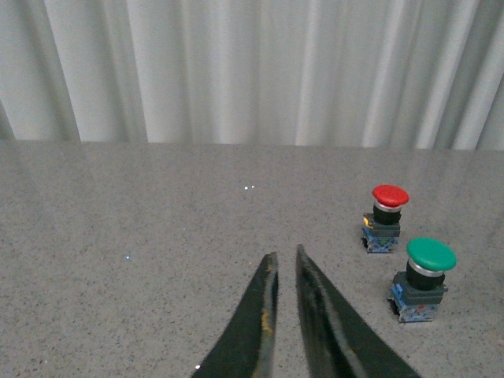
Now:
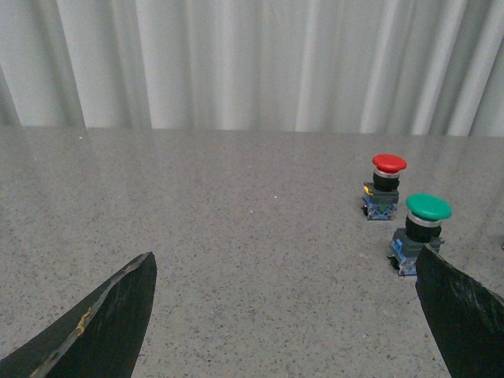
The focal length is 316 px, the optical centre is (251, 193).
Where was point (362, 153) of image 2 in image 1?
[364, 170]
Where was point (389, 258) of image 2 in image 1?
[388, 301]
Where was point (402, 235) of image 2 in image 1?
[403, 280]
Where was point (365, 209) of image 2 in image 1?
[364, 240]
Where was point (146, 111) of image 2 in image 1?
[142, 125]
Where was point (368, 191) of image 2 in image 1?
[367, 224]
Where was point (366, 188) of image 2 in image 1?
[366, 220]
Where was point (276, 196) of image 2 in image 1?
[272, 224]
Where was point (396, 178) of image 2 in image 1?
[397, 211]
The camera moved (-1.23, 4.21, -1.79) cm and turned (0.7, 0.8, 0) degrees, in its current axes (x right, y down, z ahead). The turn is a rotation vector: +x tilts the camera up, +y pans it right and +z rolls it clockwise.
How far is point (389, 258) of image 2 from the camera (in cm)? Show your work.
In image 1: (388, 301)
Lens distortion: small
Corrected for the turn = (388, 301) rotated by (-0.7, -0.8, 0) degrees = (383, 305)
Parallax in y = 305 - 258 = 47 px
Pixels from centre = 305 - 193 = 112 px
Depth = (focal length * move down - pixels from centre * move ahead) / parallax = (316 * 4.21 - 112 * (-1.79)) / 47 = (1330.36 - (-200.48)) / 47 = 1530.84 / 47 = 32.6 cm
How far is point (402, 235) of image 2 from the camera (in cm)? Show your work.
In image 1: (403, 280)
Lens distortion: small
Corrected for the turn = (403, 280) rotated by (-0.7, -0.8, 0) degrees = (398, 284)
Parallax in y = 284 - 235 = 49 px
Pixels from centre = 284 - 193 = 91 px
Depth = (focal length * move down - pixels from centre * move ahead) / parallax = (316 * 4.21 - 91 * (-1.79)) / 49 = (1330.36 - (-162.89)) / 49 = 1493.25 / 49 = 30.5 cm
